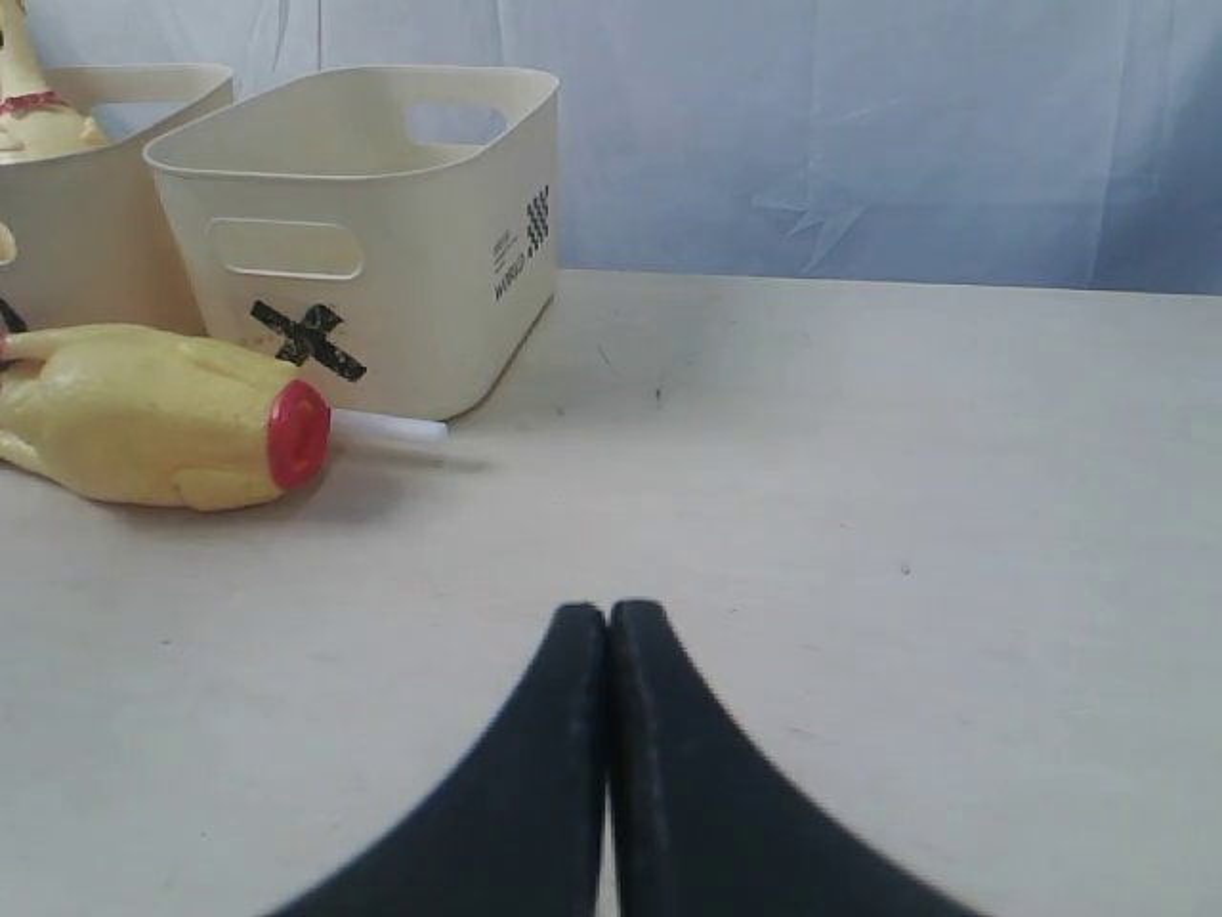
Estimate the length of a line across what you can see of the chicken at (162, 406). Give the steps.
Real size ≈ 7.8 cm
Endpoints: (153, 504), (170, 335)
Apparent size = √((170 − 153)² + (504 − 335)²) = 170 px
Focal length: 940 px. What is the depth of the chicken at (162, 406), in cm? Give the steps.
Distance from the camera = focal length × real size ÷ apparent size = 940 × 7.8 ÷ 170 = 43.1 cm
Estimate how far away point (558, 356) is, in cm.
58.3
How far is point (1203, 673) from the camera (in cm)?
35.5
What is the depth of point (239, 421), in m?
0.417
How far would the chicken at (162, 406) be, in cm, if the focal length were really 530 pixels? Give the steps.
Distance from the camera = focal length × real size ÷ apparent size = 530 × 7.8 ÷ 170 = 24.3 cm
